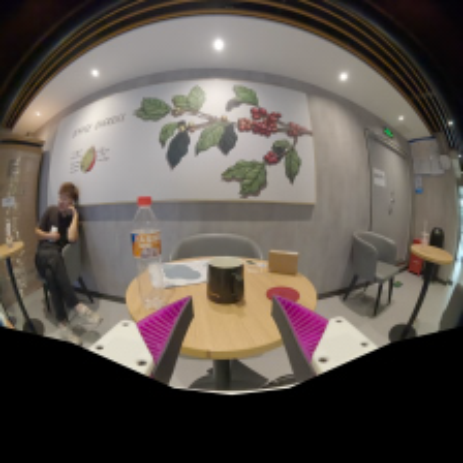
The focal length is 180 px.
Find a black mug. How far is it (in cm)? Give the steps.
Pixel: (226, 280)
Edge pixels: (207, 280), (242, 280)
Size in the image = 242 - 207 = 35 px
Real size ≈ 8.2 cm
Distance from the camera = focal length · real size / size in the image = 180 · 8.2 / 35 = 42.2 cm
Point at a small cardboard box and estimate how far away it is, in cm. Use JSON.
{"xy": [278, 261], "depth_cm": 60.5}
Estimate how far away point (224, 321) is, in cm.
33.7
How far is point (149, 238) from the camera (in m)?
0.333
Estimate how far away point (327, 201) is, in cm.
161.2
